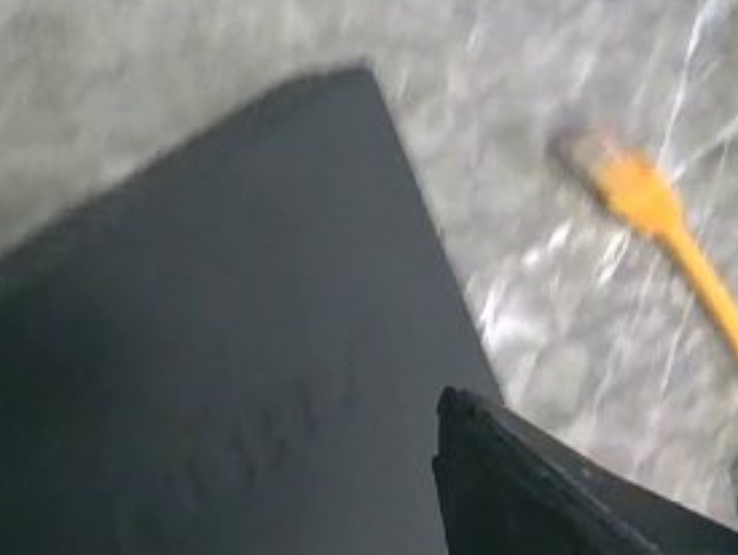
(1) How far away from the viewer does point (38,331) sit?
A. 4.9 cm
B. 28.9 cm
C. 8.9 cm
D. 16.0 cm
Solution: D.
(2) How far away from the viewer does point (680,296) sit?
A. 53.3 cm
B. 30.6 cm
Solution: B.
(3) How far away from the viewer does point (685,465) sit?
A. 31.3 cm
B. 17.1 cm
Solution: A.
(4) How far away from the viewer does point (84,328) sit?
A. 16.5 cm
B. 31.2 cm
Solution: A.
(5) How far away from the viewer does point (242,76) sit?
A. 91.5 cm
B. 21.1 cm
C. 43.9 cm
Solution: B.
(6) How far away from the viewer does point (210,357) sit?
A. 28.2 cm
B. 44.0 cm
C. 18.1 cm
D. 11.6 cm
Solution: C.
